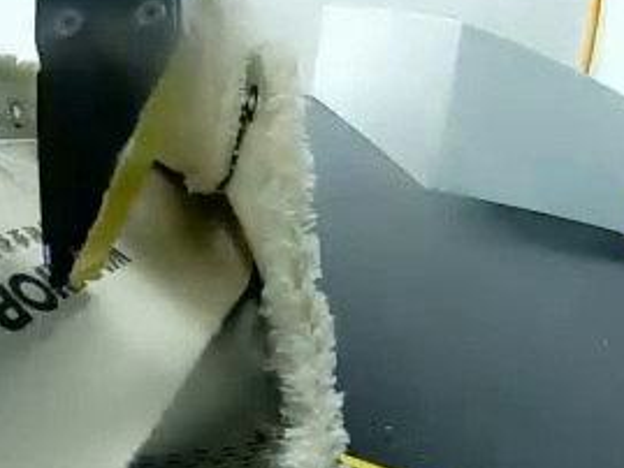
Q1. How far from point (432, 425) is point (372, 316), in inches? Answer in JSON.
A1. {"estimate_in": 2.5}

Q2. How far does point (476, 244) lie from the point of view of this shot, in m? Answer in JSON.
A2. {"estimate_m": 0.322}

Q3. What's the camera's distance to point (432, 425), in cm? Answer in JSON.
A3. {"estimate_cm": 16.2}

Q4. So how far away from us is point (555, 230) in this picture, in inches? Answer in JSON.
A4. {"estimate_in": 16.1}

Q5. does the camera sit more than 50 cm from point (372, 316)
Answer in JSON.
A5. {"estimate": false}

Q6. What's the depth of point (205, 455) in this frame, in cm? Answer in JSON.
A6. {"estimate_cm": 11.2}

